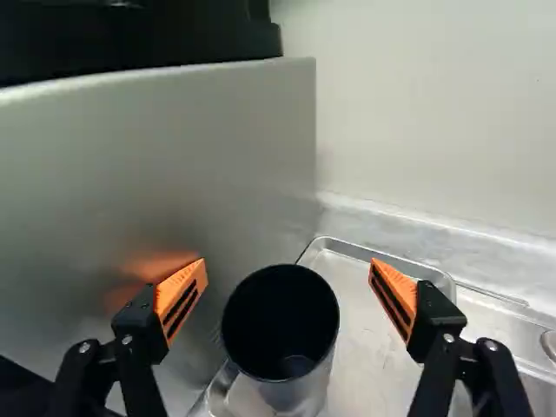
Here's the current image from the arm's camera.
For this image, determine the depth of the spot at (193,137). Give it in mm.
I'd estimate 147 millimeters.
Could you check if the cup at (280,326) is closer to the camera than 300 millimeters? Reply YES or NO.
YES
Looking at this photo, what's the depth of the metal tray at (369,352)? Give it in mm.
The depth is 273 millimeters.
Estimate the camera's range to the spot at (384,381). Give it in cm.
Somewhere near 24.5 centimeters.
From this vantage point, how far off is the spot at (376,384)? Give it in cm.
Somewhere near 24.3 centimeters.
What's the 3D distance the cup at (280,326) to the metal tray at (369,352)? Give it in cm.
They're about 13.7 centimeters apart.
